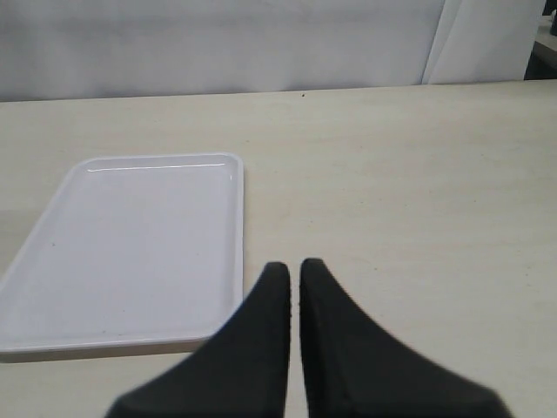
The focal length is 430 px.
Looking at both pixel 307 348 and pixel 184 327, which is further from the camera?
pixel 184 327

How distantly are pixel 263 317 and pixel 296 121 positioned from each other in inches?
19.91

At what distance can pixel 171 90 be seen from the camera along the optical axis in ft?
2.23

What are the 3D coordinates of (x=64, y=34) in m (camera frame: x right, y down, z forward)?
(-0.307, -0.226, 0.626)

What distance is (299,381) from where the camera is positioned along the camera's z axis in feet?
0.90

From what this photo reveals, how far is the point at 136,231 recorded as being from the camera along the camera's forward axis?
0.39m

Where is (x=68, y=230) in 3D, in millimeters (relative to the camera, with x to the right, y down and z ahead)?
(-189, 36, 391)

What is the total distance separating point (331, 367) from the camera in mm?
65

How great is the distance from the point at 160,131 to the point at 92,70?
19.8 centimetres

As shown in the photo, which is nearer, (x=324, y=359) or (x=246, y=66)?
(x=324, y=359)

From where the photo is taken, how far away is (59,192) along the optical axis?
16.88 inches

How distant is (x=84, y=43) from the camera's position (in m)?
0.63

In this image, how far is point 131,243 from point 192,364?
331mm

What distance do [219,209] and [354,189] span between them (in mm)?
139

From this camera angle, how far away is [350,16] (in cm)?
62.3

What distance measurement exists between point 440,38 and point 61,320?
2.003 ft

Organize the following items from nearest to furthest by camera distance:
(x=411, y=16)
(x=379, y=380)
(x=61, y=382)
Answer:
(x=379, y=380) < (x=61, y=382) < (x=411, y=16)

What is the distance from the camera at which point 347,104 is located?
620mm

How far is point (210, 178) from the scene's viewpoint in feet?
1.50

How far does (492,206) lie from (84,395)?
14.83 inches

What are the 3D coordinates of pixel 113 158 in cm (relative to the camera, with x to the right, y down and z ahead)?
(-18.2, -3.7, 48.0)

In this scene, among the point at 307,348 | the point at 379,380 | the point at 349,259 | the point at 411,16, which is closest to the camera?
the point at 379,380
